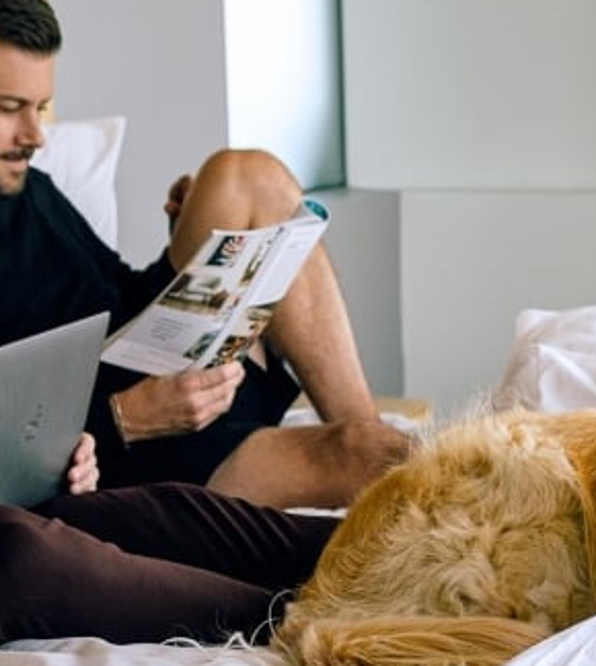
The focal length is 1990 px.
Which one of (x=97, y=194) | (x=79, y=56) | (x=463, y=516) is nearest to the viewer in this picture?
(x=463, y=516)

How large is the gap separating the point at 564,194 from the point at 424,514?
330 cm

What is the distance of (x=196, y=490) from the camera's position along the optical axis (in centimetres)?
249

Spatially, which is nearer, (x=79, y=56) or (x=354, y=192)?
(x=79, y=56)

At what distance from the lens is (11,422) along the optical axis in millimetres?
2274

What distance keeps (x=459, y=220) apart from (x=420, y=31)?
1.83 feet

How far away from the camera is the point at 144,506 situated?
2.44m

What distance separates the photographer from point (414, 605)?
2097mm

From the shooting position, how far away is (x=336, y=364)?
3210 millimetres

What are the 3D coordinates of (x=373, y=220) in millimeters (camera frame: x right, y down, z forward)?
(209, -312, 5546)

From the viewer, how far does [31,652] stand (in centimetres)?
207

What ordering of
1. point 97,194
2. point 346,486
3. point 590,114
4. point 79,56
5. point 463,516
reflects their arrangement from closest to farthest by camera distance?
point 463,516 < point 346,486 < point 97,194 < point 79,56 < point 590,114

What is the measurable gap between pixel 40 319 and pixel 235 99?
2.26 metres

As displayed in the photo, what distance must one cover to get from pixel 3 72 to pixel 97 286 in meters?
0.38

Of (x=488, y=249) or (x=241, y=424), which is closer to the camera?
(x=241, y=424)

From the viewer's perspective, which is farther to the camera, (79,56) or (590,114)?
(590,114)

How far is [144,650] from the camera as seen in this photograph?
81.7 inches

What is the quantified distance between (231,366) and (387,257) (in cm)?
284

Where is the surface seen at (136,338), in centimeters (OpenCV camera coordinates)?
(-22, 1, 275)

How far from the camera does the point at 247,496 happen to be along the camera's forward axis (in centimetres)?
297

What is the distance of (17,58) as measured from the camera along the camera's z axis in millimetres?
3127

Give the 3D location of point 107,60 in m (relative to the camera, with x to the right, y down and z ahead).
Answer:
(-0.40, -0.58, 4.23)

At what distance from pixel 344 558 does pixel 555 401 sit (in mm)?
778
